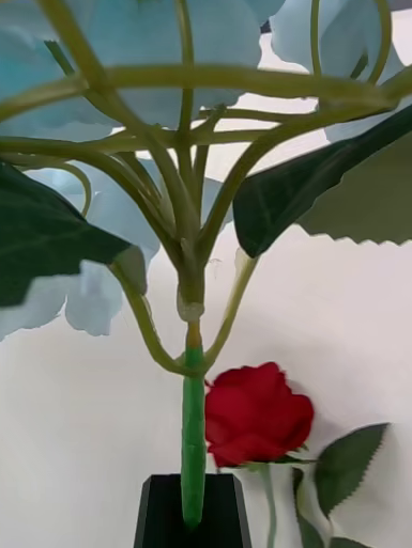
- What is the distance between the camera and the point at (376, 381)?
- Roughly 28.9 cm from the viewpoint.
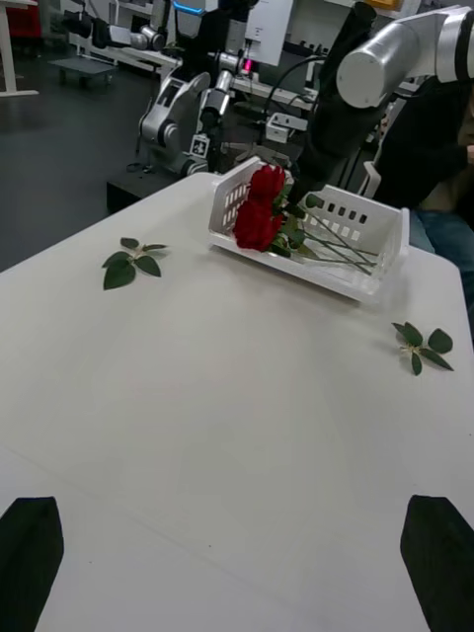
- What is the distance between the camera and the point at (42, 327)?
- Roughly 51.1 cm from the viewpoint.
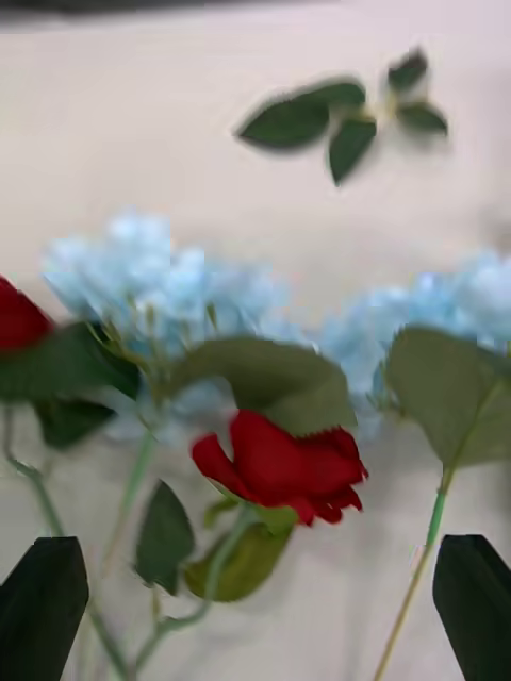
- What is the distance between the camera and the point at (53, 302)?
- Roughly 33.8 cm from the viewpoint.
